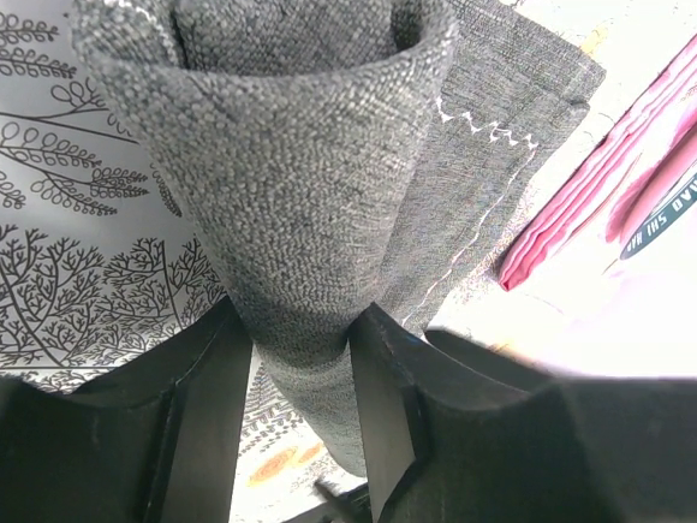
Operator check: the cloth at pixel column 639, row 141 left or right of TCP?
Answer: Right.
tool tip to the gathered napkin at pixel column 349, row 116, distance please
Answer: Approximately 3.5 inches.
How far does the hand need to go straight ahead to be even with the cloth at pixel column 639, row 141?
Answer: Approximately 5.3 inches.
